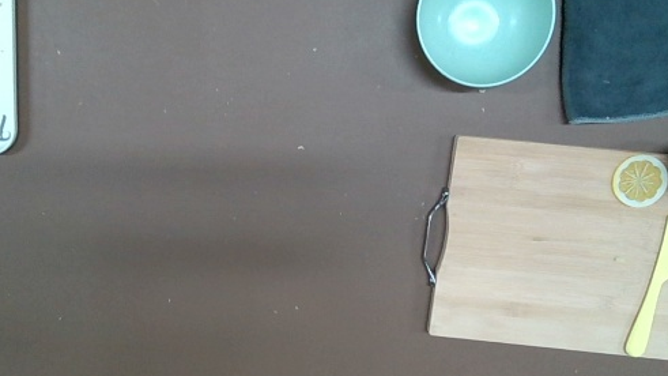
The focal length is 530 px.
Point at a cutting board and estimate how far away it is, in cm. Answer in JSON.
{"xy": [561, 248], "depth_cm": 59.6}
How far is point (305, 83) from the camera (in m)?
0.584
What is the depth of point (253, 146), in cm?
60.1
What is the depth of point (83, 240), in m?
0.638
